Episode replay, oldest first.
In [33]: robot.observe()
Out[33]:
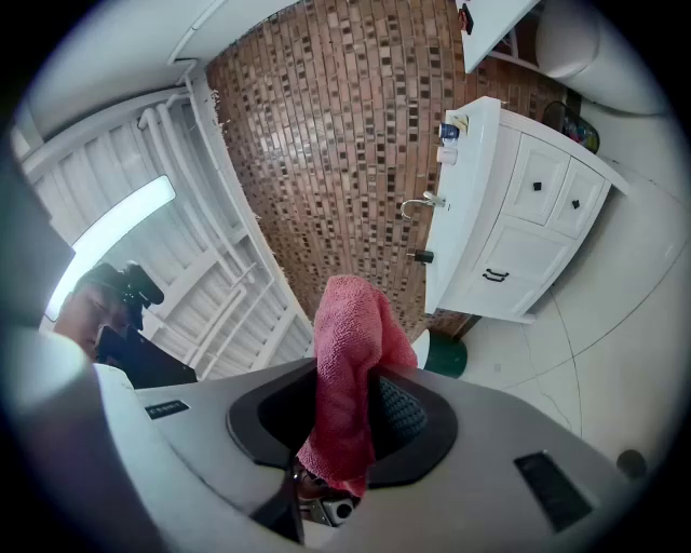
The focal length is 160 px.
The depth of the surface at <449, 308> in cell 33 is 96 centimeters.
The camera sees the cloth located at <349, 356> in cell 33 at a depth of 9 centimeters.
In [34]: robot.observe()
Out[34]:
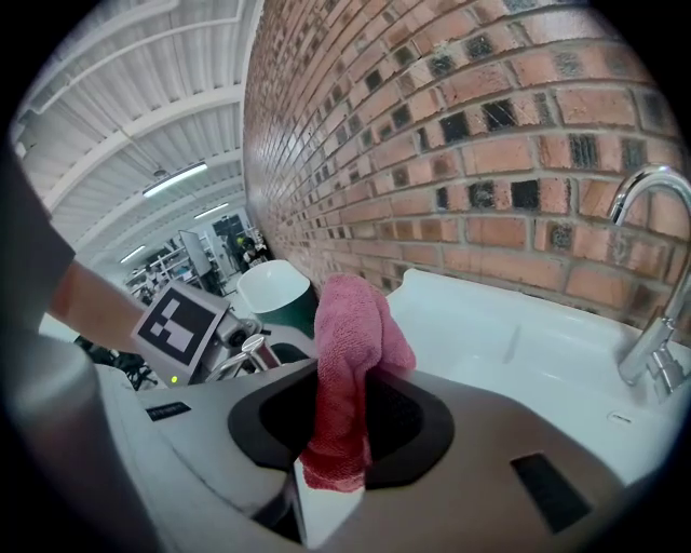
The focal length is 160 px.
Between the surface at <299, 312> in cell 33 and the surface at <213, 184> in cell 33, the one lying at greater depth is the surface at <299, 312> in cell 33.
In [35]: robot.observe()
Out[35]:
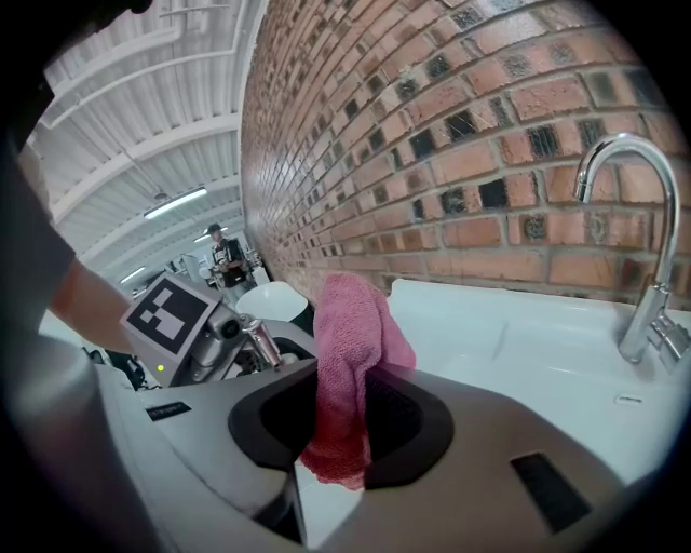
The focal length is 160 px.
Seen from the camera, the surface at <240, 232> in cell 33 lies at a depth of 179 centimeters.
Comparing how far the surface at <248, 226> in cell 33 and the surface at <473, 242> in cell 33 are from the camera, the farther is the surface at <248, 226> in cell 33.
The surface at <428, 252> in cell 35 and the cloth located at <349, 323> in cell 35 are 32 centimeters apart.
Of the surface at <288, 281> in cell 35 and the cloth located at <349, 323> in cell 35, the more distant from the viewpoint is the surface at <288, 281> in cell 35.
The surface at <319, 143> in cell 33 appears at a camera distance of 93 centimeters.
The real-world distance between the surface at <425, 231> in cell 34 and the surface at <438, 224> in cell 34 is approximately 4 centimeters.
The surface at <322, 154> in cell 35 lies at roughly 48 centimeters from the camera.
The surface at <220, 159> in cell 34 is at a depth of 229 centimeters.
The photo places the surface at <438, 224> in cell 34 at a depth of 31 centimeters.
